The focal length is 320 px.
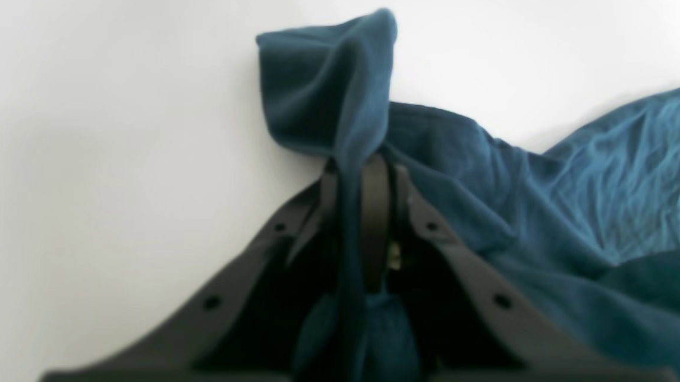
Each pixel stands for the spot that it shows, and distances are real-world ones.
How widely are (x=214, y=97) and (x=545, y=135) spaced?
0.163 meters

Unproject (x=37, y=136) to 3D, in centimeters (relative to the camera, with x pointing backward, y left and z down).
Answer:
(-9.7, 8.6, -1.6)

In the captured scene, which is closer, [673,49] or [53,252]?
[53,252]

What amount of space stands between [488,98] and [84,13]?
0.162 m

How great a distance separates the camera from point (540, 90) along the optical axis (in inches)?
6.77

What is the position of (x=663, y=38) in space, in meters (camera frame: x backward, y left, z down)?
(-0.226, -0.245, -0.116)

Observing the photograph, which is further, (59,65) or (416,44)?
(416,44)

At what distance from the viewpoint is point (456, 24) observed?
0.501 feet

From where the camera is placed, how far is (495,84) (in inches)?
6.28

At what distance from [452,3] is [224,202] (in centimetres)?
13.8

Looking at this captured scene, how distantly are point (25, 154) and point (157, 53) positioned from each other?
0.047 m

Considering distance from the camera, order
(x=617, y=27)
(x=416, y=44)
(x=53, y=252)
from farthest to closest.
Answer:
(x=617, y=27)
(x=416, y=44)
(x=53, y=252)

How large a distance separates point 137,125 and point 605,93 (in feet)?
0.819

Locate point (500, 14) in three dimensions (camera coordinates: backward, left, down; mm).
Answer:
(-164, -84, -92)

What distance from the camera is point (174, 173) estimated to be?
107mm

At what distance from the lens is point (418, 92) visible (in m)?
0.143

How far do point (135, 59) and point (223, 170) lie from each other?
0.044m

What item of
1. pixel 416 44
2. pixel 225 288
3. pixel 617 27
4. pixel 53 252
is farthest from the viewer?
pixel 617 27

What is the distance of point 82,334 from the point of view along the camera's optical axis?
0.319 ft

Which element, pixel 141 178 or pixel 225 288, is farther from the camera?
pixel 141 178

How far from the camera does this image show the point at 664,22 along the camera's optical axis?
0.229 meters

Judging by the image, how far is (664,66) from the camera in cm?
22.2

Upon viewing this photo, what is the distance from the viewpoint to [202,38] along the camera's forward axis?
11.5 centimetres
